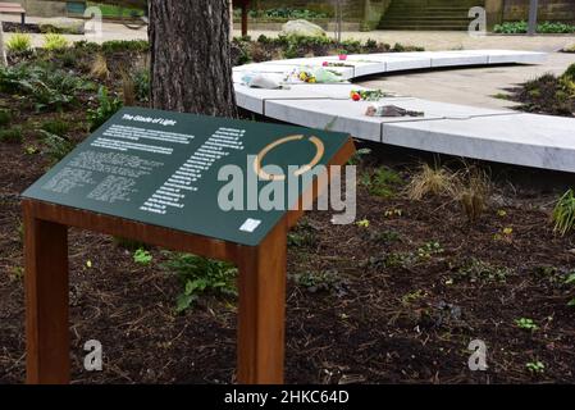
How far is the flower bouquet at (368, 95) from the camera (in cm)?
749.6
